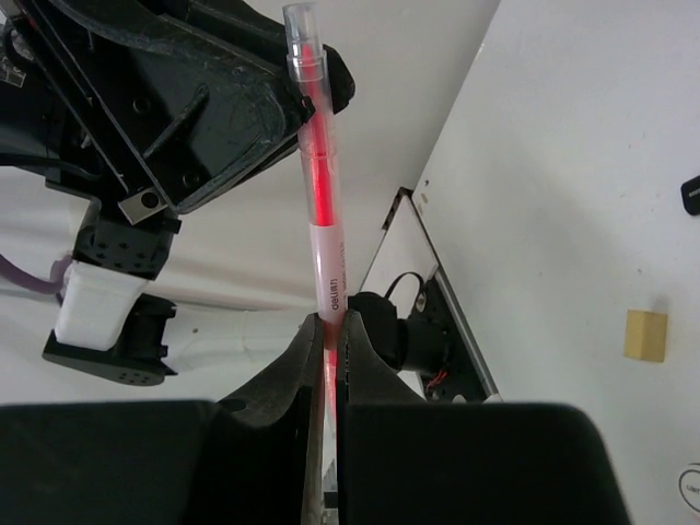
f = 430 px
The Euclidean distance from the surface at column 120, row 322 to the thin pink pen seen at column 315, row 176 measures 35.6 centimeters.
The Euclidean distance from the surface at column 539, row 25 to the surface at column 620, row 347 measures 35.2 centimeters.
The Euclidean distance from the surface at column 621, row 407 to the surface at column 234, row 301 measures 72.0 centimeters.
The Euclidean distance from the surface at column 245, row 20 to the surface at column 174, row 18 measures 2.4 centimeters.
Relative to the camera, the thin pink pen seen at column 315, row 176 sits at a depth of 11.7 centimeters.
